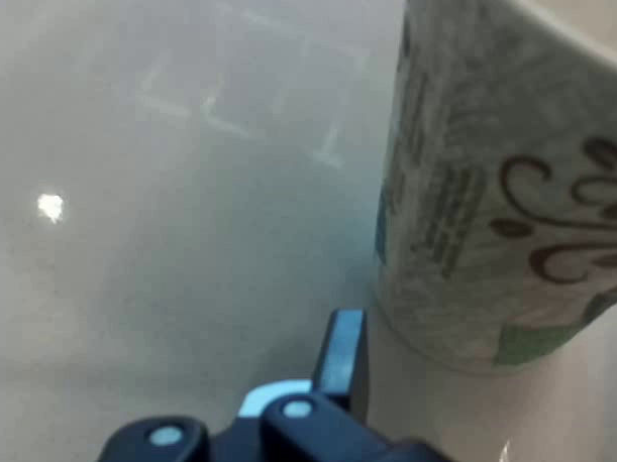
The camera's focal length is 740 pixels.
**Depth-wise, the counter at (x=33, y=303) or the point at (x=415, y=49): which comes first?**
the point at (x=415, y=49)

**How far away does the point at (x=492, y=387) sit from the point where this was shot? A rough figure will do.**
around 19cm

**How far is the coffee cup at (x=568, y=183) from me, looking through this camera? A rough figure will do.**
around 10cm

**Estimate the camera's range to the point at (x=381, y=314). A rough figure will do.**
around 20cm

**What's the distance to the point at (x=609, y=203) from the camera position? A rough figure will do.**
around 10cm

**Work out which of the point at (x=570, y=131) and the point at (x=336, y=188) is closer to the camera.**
the point at (x=570, y=131)

